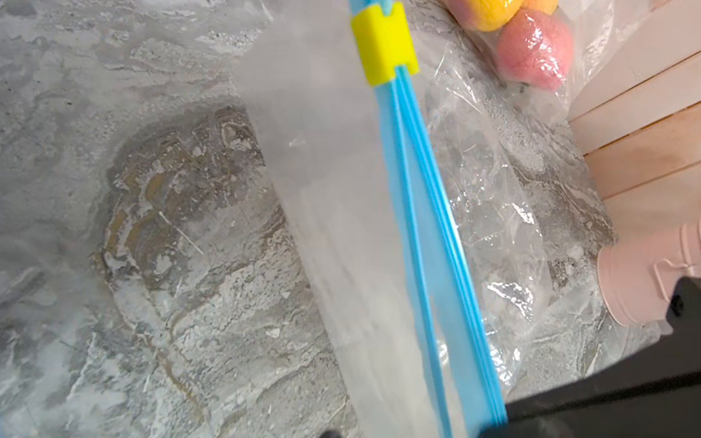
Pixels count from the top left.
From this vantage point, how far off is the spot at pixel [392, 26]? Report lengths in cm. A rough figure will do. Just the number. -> 10
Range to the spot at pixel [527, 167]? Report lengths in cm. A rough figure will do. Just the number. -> 42
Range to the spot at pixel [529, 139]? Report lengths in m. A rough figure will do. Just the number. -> 0.44
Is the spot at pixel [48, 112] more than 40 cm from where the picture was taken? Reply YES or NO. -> NO
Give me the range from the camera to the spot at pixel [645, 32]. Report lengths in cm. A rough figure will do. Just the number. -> 45
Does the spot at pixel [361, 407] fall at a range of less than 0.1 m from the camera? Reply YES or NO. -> NO
